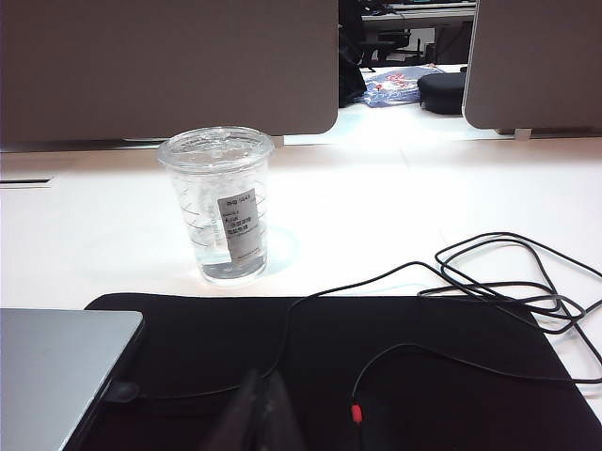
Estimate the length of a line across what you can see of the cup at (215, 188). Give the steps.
True size ~ 13.7 cm
Endpoints: (215, 127), (215, 282)
Size in pixels = 282 - 127 = 155 px
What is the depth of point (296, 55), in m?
0.637
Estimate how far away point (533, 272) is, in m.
0.386
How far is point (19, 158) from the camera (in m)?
0.722
